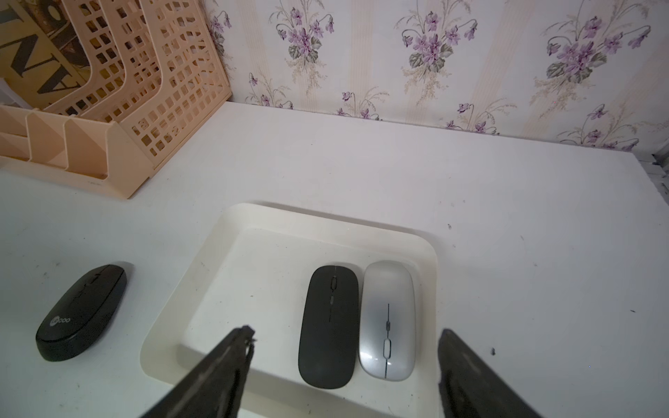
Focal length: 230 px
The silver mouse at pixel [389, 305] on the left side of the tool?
No.
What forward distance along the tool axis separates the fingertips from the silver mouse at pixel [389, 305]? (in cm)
Approx. 11.8 cm.
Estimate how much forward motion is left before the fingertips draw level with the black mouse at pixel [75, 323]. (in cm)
Approx. 10.5 cm.
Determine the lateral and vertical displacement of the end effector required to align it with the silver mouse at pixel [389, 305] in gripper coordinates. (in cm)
5.4 cm right / 11.1 cm down.
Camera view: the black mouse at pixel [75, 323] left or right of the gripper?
Left.
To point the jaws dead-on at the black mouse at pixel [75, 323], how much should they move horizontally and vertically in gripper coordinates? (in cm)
27.7 cm left / 12.4 cm down.
